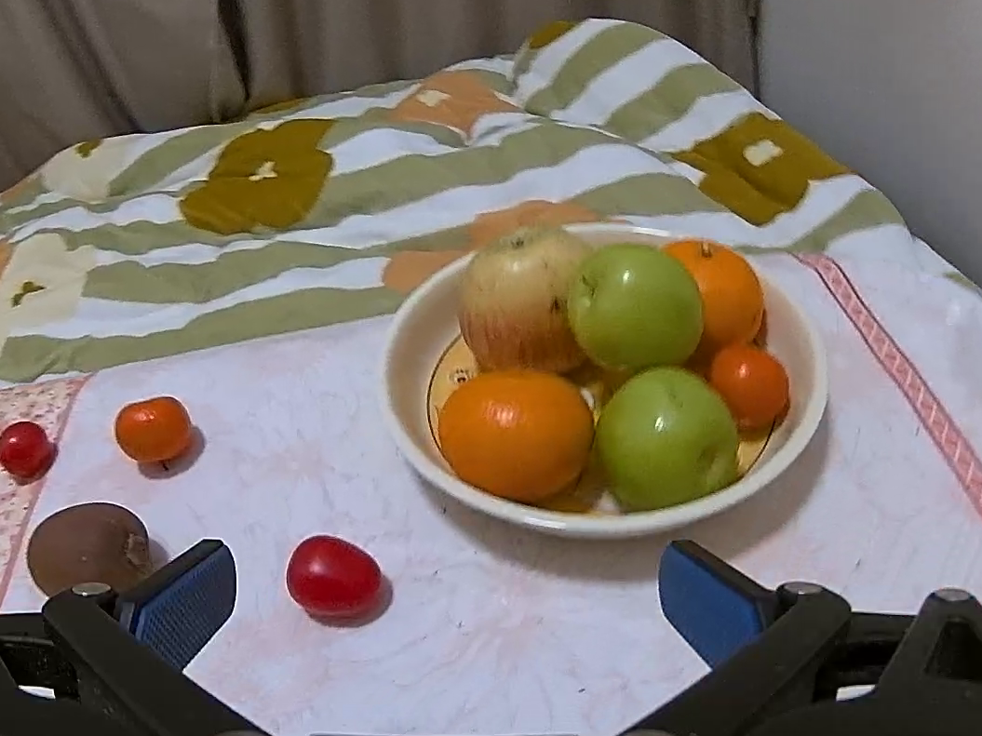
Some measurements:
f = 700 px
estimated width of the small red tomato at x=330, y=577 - 3.6 centimeters
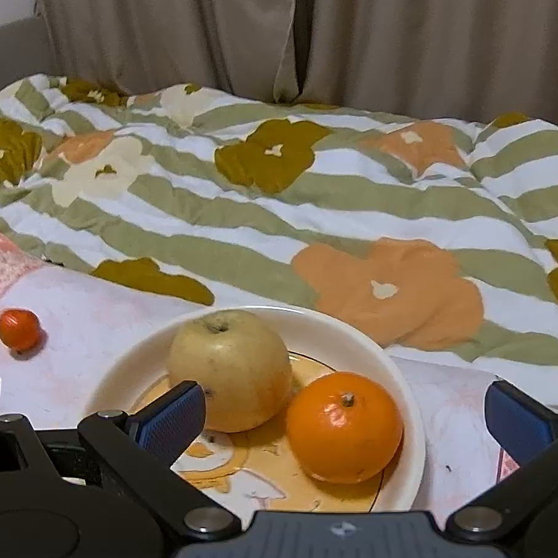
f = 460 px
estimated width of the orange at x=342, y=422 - 5.9 centimeters
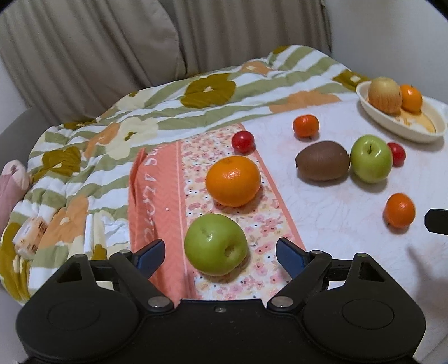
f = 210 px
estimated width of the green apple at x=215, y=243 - 4.9 centimeters
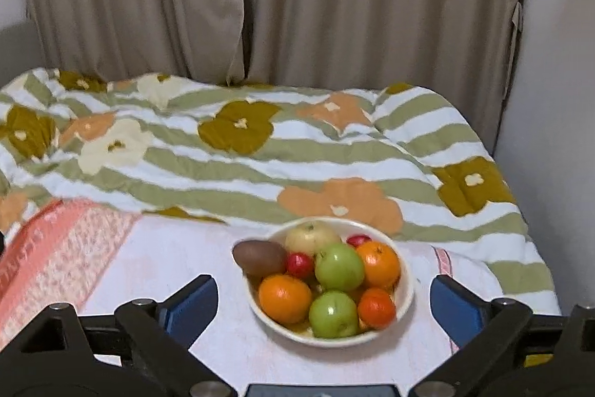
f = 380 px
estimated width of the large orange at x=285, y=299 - 5.7 centimeters
